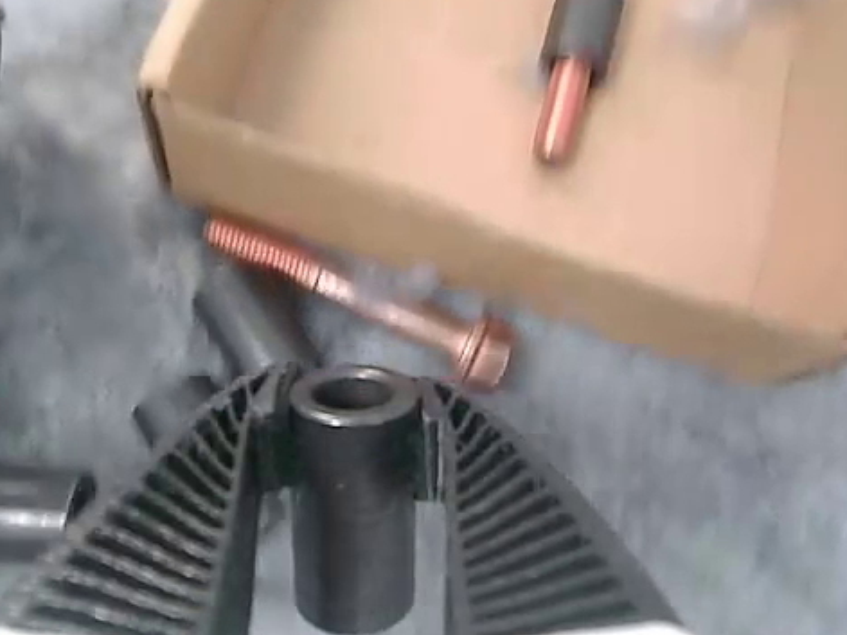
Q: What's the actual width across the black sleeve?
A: Maybe 2 centimeters.
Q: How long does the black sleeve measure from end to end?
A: It's 4 centimeters long.
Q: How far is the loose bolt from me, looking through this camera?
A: The loose bolt sits about 18 centimeters away.
